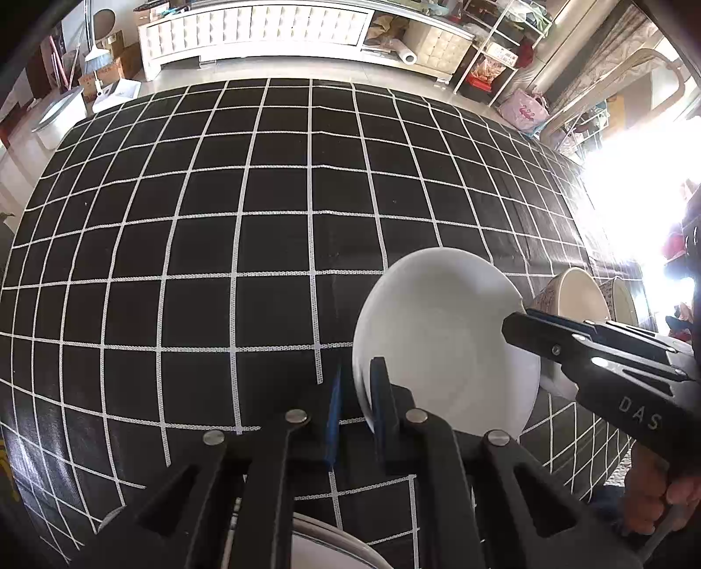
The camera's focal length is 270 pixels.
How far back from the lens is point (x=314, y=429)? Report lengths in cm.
8
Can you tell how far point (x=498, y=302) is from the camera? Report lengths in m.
0.15
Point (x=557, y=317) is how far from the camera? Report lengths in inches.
5
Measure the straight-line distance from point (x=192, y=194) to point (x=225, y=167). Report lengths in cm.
3
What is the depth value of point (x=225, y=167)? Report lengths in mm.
181
